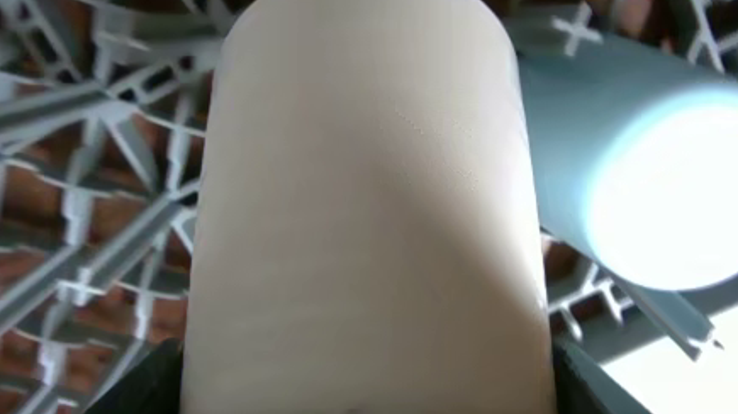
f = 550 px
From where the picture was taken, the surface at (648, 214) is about 140 millimetres away.
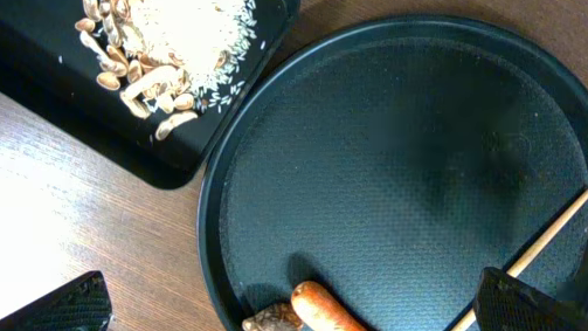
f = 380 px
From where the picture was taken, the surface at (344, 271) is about 349 millimetres away.
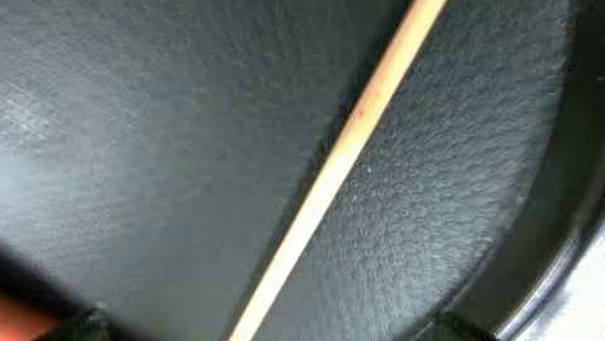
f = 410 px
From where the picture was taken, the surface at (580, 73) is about 118 millimetres away.
